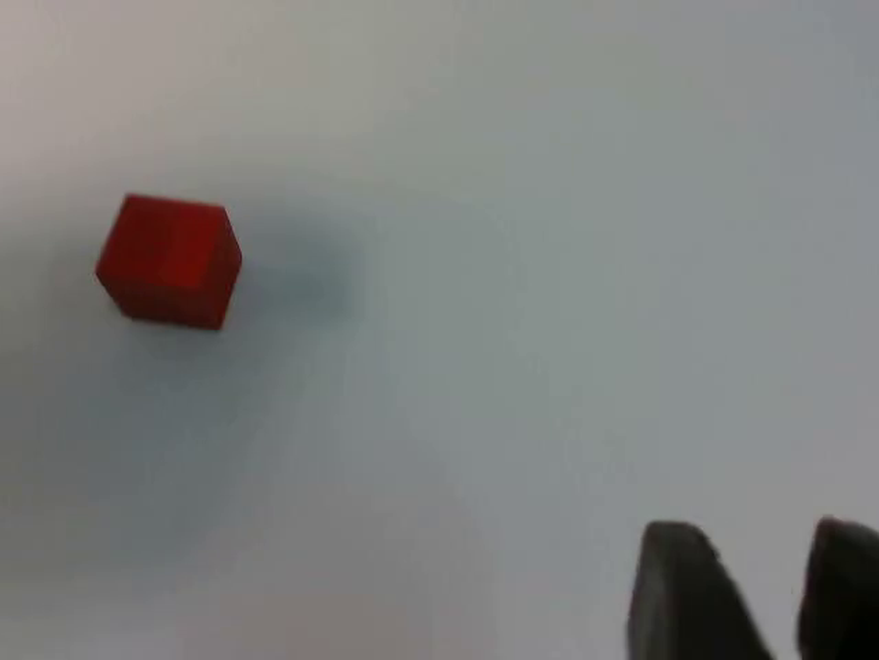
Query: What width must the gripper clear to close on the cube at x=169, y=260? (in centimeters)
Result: 6.7 centimeters
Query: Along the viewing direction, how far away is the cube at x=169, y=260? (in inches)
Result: 15.4 inches
